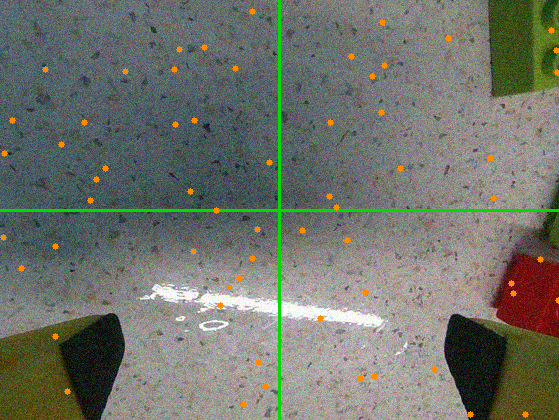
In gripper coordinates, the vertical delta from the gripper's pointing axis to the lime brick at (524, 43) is 7.1 cm up.
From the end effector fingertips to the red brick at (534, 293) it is 11.9 cm.
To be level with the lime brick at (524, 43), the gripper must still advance 7.0 cm.
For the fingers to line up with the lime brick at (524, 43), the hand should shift 8.6 cm right.
